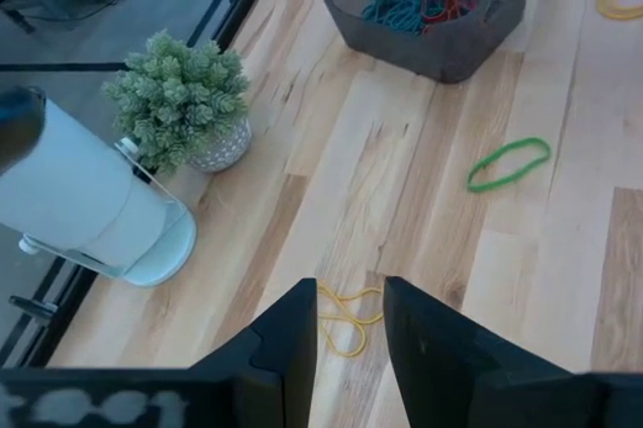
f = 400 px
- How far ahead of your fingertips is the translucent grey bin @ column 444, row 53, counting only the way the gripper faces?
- 0.320 m
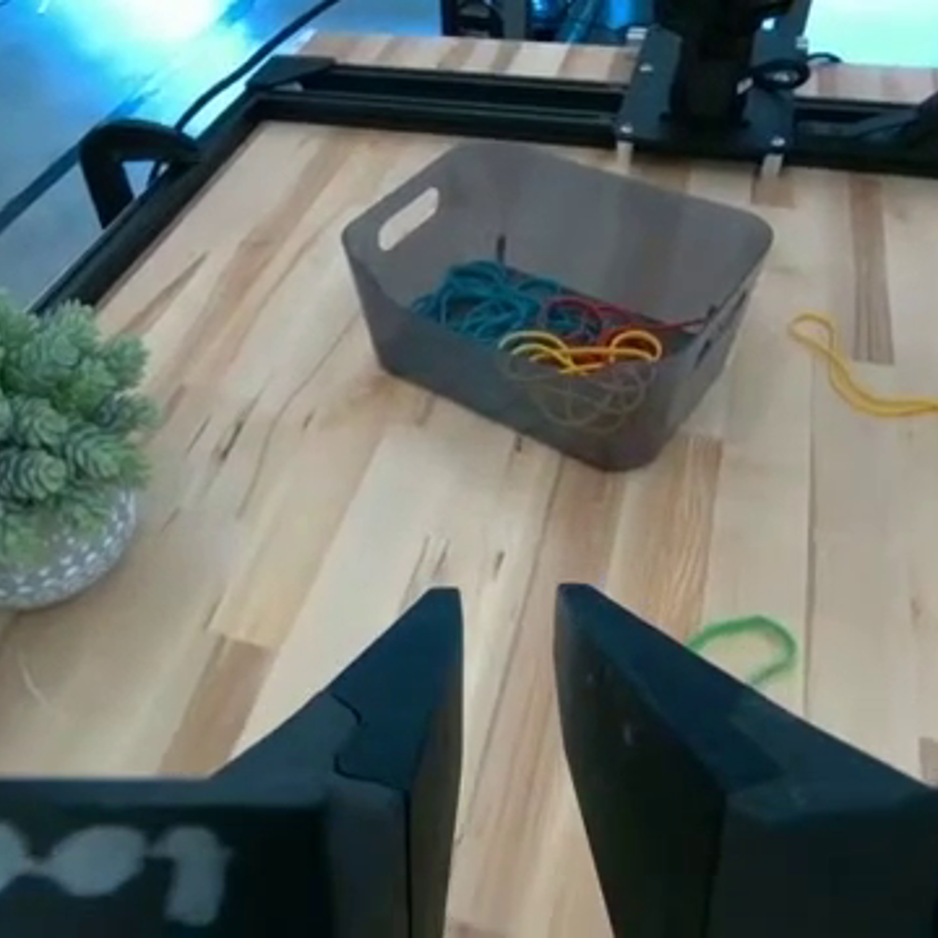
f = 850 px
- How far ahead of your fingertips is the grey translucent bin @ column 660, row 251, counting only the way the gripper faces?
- 0.398 m
